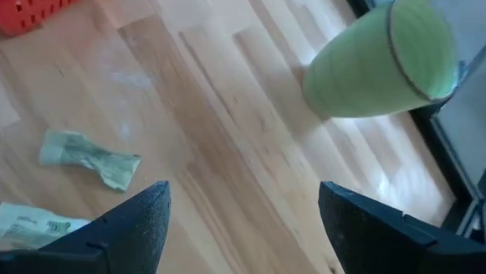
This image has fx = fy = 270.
- If the green cup were pushed directly toward the centre of the photo, which way would it move in the image, left or right?
- left
- Suppose the image were accidentally flipped top-to-bottom. On which side of centre would the red basket at (16, 10) then be, left or right?
- left
- Which side should I shove the green cup from, right or left, so it slides out of the frame across the more distant side edge?
- right
